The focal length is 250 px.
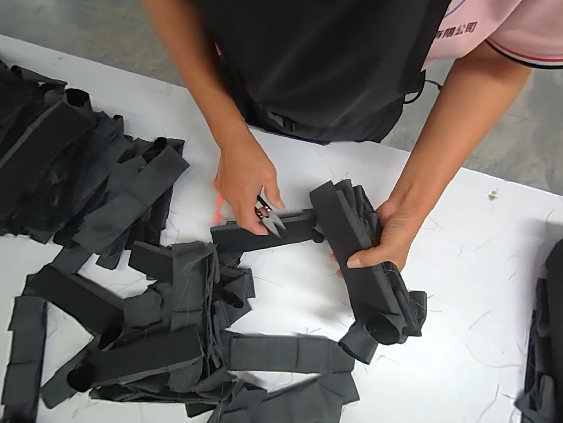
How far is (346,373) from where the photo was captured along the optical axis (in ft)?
1.248

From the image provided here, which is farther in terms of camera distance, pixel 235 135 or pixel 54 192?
pixel 54 192

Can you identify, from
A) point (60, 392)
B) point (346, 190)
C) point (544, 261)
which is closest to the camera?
point (346, 190)

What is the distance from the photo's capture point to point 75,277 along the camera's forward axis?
419mm

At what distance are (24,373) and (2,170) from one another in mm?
309

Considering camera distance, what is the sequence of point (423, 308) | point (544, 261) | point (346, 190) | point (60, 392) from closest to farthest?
point (423, 308), point (346, 190), point (60, 392), point (544, 261)

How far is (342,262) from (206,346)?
0.214m

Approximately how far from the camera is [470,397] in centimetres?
38.6

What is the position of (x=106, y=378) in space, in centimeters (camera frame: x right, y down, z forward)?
(-24.0, 22.9, 35.0)

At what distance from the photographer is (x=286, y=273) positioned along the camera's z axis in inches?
16.67

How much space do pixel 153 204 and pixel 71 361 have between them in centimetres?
27.4

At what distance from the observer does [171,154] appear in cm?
41.1

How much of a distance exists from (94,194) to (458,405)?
656 mm

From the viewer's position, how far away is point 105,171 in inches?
16.90

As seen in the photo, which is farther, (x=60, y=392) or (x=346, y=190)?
(x=60, y=392)

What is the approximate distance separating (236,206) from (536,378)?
49.8 cm

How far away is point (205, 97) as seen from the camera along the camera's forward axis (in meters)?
0.302

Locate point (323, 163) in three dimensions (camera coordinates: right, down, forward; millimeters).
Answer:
(77, -88, 466)

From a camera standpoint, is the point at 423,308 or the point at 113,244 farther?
the point at 113,244

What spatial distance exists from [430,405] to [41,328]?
0.612 meters

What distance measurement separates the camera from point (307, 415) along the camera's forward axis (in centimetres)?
36.4

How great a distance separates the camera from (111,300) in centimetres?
39.4

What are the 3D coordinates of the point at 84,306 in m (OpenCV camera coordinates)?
(-0.315, 0.152, 0.404)
